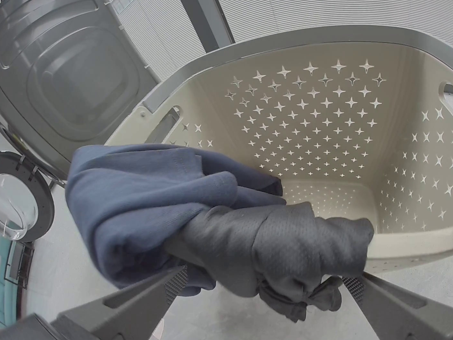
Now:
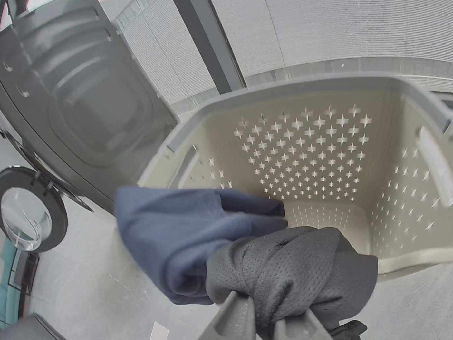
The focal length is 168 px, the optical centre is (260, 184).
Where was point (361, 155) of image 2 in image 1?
[371, 122]
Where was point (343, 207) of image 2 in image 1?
[347, 187]
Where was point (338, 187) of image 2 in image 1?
[343, 162]
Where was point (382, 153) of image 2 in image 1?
[396, 120]
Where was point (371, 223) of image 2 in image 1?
[380, 203]
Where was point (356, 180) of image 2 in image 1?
[364, 153]
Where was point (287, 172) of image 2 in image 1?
[286, 143]
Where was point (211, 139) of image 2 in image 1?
[198, 101]
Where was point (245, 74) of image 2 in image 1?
hidden
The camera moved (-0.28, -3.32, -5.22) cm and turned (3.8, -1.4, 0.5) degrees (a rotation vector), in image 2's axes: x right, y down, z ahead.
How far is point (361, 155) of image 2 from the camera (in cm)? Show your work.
Same point in image 1: (371, 122)
Lens distortion: too large to triangulate
Estimated depth ≈ 30.0 cm
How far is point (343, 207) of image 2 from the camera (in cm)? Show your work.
Same point in image 1: (347, 187)
Lens distortion: too large to triangulate
Estimated depth ≈ 44.1 cm
